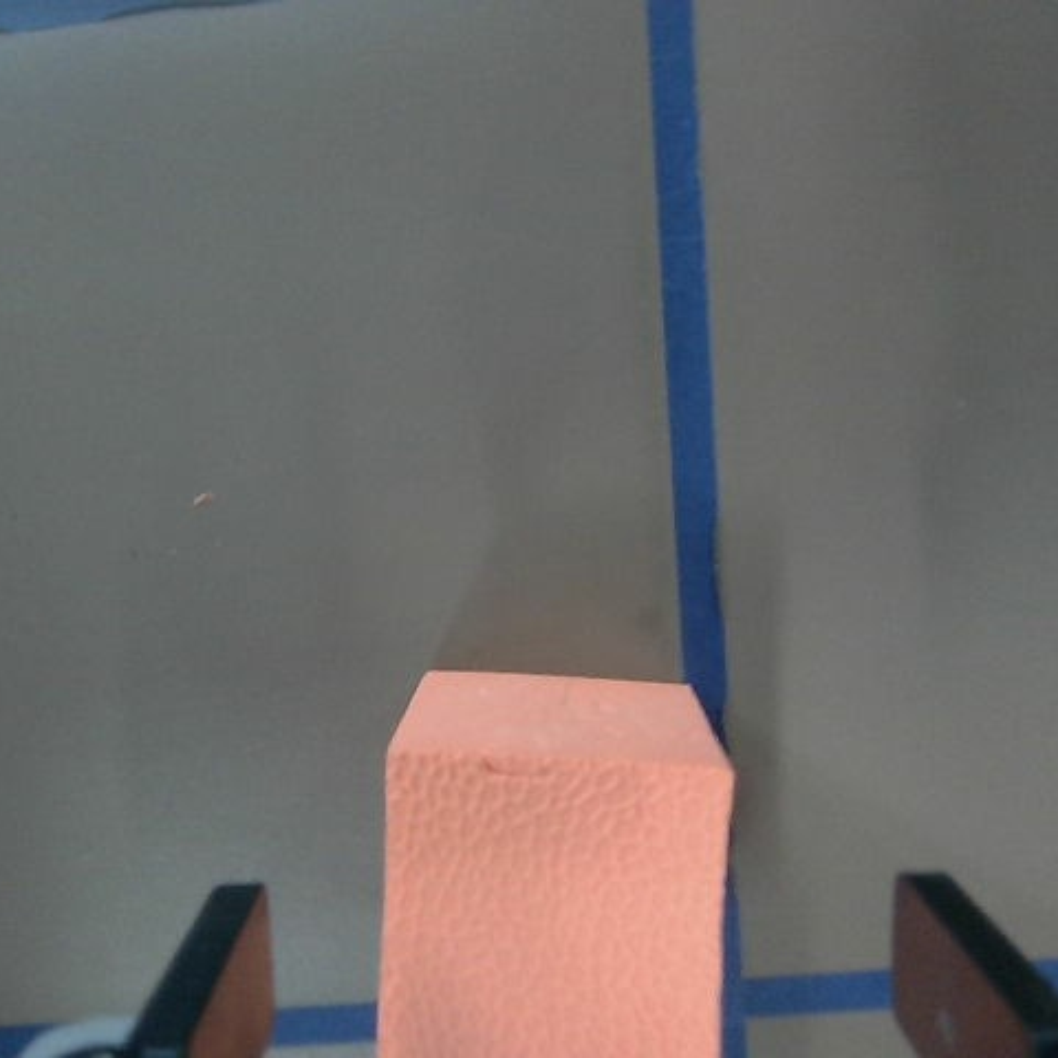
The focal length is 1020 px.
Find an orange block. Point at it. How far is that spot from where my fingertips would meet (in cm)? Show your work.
Where the fingertips would meet: pixel (574, 900), depth ≈ 16.0 cm
Orange block: pixel (560, 805), depth ≈ 16.8 cm
Forward = object depth - fingertip depth = 16.8 - 16.0 = 0.8 cm
Right of the fingertips ≈ -0.2 cm
Down from the fingertips ≈ -1.3 cm
Distance = √(forward² + right² + down²) = √(0.8² + (-0.2)² + (-1.3)²) = 1.5 cm
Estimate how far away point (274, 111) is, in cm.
21.7
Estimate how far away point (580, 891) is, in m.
0.170
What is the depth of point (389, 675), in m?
0.230
